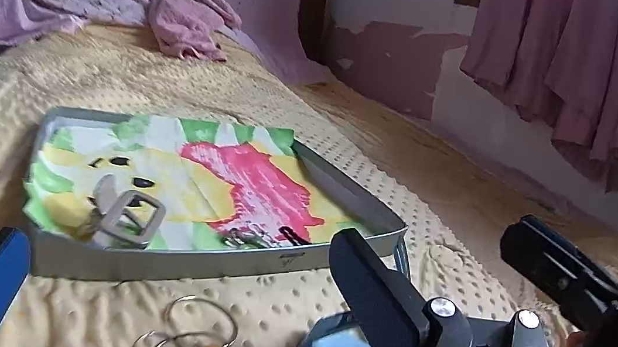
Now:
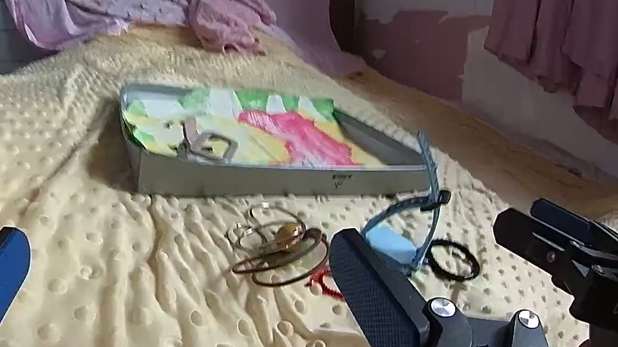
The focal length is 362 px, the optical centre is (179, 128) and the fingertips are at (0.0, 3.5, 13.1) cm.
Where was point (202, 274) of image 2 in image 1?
out of view
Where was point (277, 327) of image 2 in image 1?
out of view
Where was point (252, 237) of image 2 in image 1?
out of view
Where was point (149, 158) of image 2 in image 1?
[44, 240]
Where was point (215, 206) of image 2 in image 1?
[128, 299]
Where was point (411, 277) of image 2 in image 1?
out of view
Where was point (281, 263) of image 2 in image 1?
out of view
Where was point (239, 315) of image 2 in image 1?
out of view
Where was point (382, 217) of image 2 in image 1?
[335, 326]
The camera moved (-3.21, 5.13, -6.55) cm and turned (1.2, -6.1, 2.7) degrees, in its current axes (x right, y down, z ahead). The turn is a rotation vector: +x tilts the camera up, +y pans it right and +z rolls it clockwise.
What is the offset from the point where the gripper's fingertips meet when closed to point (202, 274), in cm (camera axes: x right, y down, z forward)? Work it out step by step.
Same point in image 1: out of view, so can't triangulate
Depth by eye ≈ 19.5 cm
Right of the camera ≈ 1.3 cm
Down from the camera ≈ 8.4 cm
Offset = (right, down, depth) − fingertips = (1.3, 8.4, 19.5) − (0.0, 3.5, 13.1) = (1.3, 4.9, 6.4) cm
Would the fingertips close on that exact spot? no
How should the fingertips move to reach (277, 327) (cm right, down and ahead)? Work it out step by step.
Same point in image 1: out of view, so can't triangulate
Depth by eye ≈ 16.8 cm
Right of the camera ≈ 5.3 cm
Down from the camera ≈ 10.7 cm
Offset = (right, down, depth) − fingertips = (5.3, 10.7, 16.8) − (0.0, 3.5, 13.1) = (5.3, 7.2, 3.7) cm
Would the fingertips close on that exact spot? no
